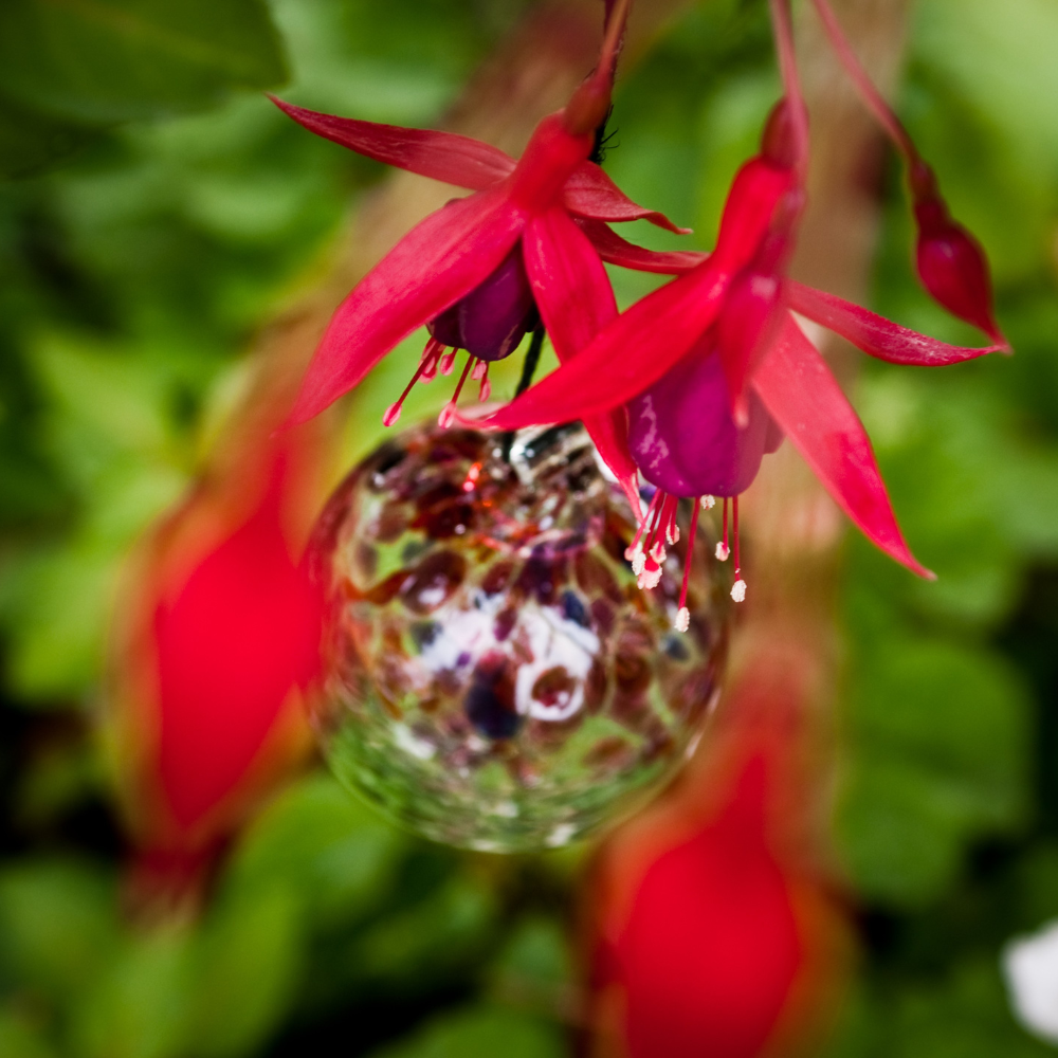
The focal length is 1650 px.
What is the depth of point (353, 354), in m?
0.18
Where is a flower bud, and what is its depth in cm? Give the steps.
Pixel: (951, 258)
Endpoints: (911, 167), (996, 341)
Size in the image = √((996 − 911)² + (341 − 167)²) = 194 px
Physical size ≈ 2.3 cm
Distance = focal length × physical size ÷ size in the image = 1650 × 2.3 ÷ 194 = 19.6 cm
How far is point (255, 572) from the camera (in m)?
0.14
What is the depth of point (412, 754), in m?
0.24
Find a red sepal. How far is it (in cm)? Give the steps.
Pixel: (579, 321)
Endpoints: (547, 213), (636, 513)
Size in the image = √((636 − 547)² + (513 − 213)²) = 313 px
Physical size ≈ 3.5 cm
Distance = focal length × physical size ÷ size in the image = 1650 × 3.5 ÷ 313 = 18.5 cm
